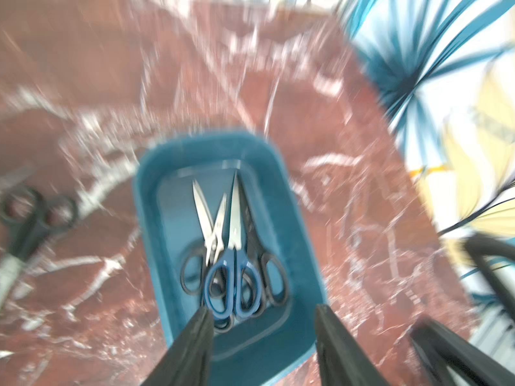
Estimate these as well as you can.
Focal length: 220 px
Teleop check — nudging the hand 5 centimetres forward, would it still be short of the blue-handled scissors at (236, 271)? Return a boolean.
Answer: true
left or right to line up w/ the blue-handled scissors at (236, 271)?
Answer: That's left.
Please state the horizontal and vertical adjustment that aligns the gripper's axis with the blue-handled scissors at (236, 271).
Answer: Move 3.1 centimetres to the left and 10.4 centimetres down.
